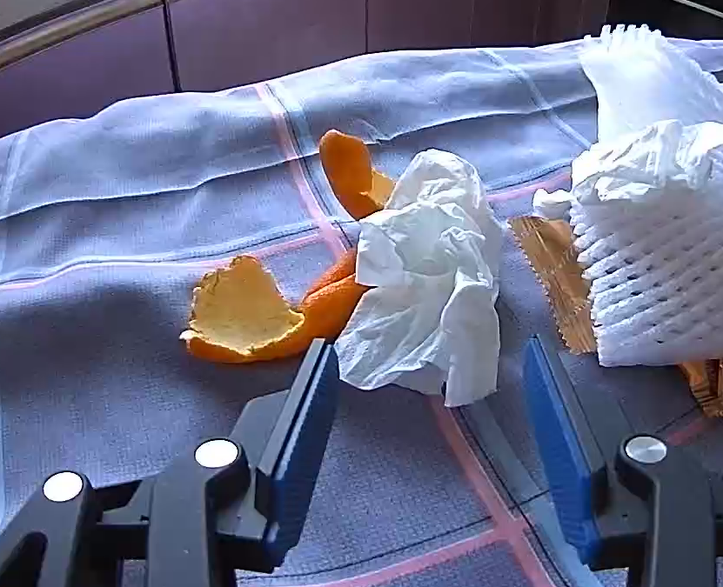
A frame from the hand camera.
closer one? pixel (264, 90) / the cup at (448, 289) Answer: not found
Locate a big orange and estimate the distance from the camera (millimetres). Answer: not in this picture
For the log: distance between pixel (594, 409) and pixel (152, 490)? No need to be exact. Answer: 77 millimetres
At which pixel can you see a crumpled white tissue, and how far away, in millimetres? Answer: (432, 286), 174 millimetres
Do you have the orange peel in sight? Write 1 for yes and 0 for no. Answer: 1
